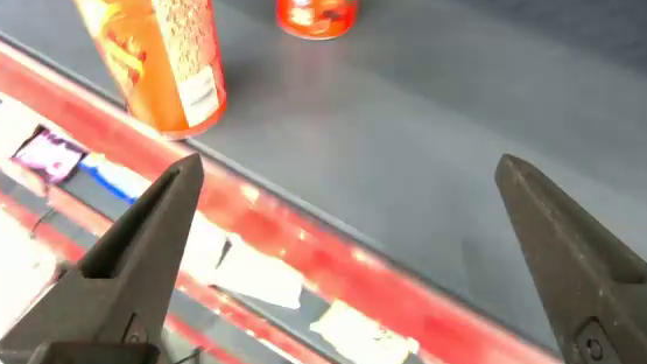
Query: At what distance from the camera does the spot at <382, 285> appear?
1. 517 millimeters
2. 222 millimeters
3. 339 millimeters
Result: 2. 222 millimeters
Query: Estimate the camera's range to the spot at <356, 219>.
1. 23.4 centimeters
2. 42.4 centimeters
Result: 1. 23.4 centimeters
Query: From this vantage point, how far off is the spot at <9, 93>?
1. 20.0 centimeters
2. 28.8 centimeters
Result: 2. 28.8 centimeters
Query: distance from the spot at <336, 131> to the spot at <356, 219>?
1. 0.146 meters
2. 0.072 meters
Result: 2. 0.072 meters
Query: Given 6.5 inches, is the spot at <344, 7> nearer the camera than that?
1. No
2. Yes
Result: 1. No
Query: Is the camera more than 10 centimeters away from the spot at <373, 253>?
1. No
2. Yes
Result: 2. Yes
